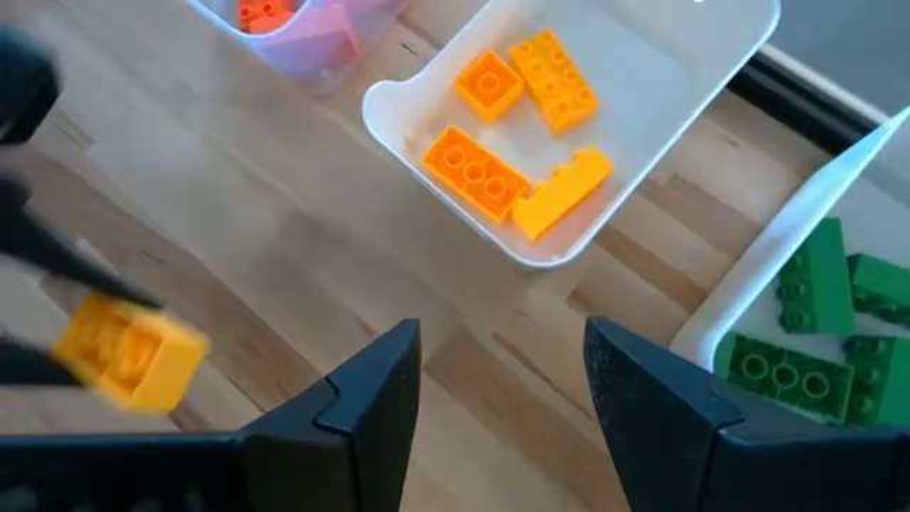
Operator: A bar sliding in from the left side of the image would reach which one last, the green studded block seen at x=879, y=279 or the orange-yellow block seen at x=491, y=185?
Robot: The green studded block
Operator: The orange-yellow block seen at x=491, y=185 is not as close as the green studded block seen at x=879, y=279 to which side edge of the photo, right or left?
Robot: Right
